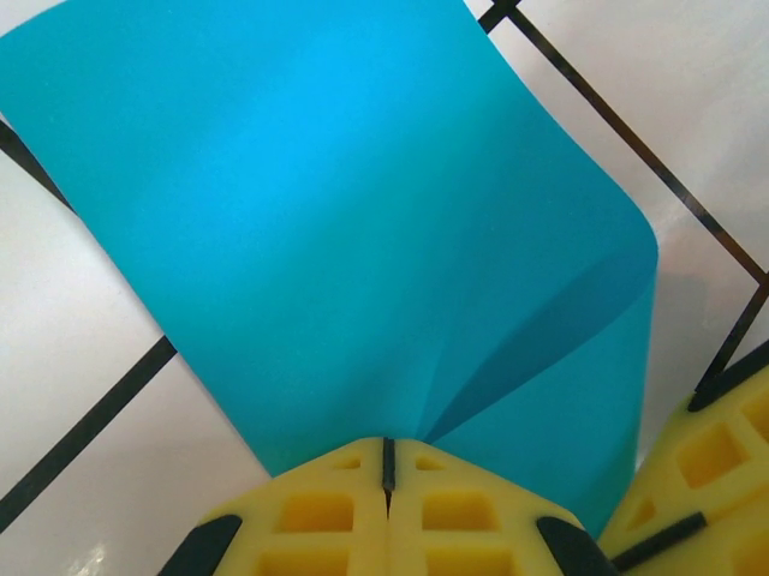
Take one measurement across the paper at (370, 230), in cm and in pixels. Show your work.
True span ≈ 9.7 cm
Edge pixels: (191, 366), (539, 103)
Apparent span = sqrt((539 - 191)^2 + (366 - 103)^2) = 436 px
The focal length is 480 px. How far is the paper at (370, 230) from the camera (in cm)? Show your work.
Depth = focal length * true span / apparent span = 480 * 9.7 / 436 = 10.7 cm
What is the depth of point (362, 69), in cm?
10.3
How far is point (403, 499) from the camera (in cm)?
6.8
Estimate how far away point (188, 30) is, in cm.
9.4
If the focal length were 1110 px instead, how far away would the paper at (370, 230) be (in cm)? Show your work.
Depth = focal length * true span / apparent span = 1110 * 9.7 / 436 = 24.7 cm
